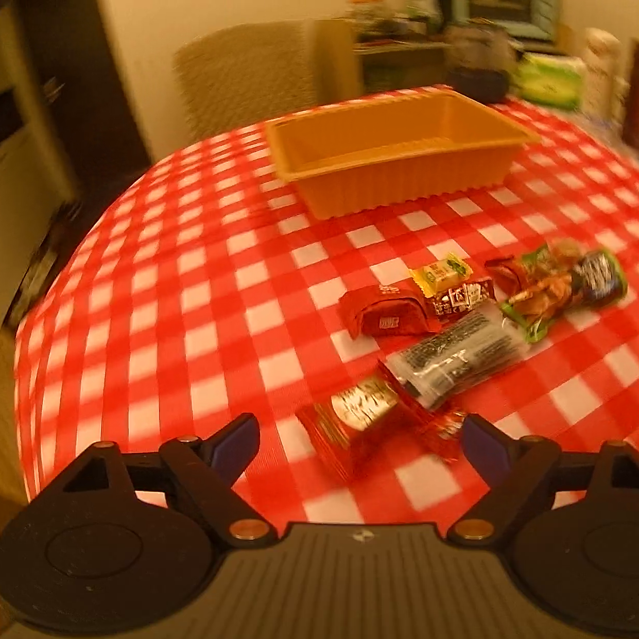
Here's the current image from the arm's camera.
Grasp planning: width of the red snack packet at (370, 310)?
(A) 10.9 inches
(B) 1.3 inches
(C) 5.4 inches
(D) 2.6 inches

B

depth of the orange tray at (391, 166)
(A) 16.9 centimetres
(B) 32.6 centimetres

B

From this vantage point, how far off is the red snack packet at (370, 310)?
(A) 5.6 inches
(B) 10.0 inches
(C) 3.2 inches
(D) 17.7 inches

B

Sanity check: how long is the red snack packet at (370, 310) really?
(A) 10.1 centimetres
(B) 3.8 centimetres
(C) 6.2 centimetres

C

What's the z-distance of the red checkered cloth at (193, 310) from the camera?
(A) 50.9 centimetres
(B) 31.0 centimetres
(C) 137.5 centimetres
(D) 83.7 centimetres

B

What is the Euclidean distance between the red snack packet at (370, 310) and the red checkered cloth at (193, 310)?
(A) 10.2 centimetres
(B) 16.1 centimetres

B

